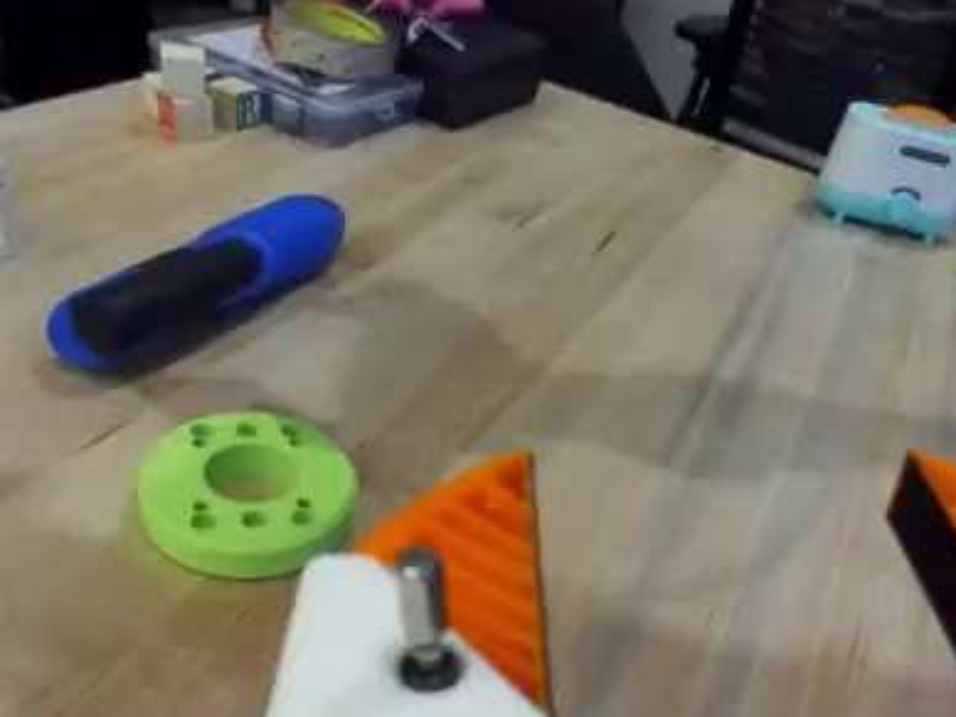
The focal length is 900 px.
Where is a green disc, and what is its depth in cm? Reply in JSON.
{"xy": [247, 489], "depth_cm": 39.2}
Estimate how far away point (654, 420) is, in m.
0.502
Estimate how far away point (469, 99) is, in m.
0.794
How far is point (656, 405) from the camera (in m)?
0.514
